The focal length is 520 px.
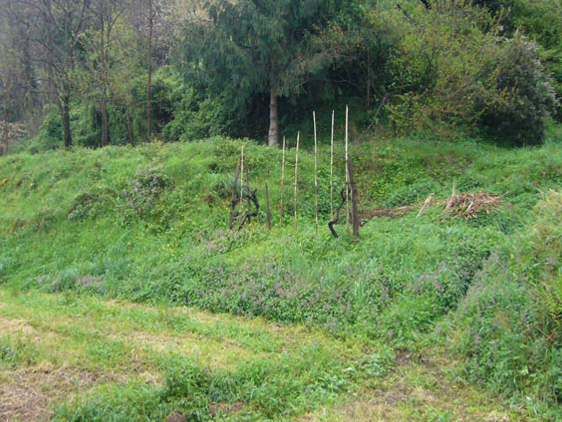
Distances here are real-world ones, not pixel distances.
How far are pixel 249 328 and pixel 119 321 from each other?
2195 mm

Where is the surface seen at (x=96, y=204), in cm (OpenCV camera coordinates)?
(-530, -18, 1475)

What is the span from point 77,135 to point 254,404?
81.9ft

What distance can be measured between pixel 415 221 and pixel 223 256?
4102 mm

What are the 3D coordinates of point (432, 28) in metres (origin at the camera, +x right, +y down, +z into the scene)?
(4.94, -5.99, 17.06)

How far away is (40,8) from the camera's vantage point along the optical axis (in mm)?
22398

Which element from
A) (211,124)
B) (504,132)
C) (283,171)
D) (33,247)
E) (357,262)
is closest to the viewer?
(357,262)

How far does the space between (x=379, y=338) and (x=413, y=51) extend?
497 inches

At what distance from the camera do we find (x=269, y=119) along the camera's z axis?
20.3 meters

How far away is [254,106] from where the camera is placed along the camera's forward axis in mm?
20552

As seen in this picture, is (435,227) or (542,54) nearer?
(435,227)

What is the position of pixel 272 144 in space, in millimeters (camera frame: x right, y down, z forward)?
(-320, -2367, 18535)

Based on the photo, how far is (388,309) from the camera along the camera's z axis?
798 centimetres

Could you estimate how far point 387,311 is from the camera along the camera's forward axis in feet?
26.0

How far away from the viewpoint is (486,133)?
57.9 feet

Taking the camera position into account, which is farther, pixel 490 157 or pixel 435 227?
pixel 490 157

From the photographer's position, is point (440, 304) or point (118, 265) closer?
point (440, 304)

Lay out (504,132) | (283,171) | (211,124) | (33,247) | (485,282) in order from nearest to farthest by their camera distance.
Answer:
(485,282) < (283,171) < (33,247) < (504,132) < (211,124)

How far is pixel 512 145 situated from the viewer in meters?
17.4

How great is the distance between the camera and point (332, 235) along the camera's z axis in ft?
35.0

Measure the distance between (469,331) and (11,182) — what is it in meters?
17.5

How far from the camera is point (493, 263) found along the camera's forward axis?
8031 millimetres

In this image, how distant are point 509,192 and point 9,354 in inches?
443
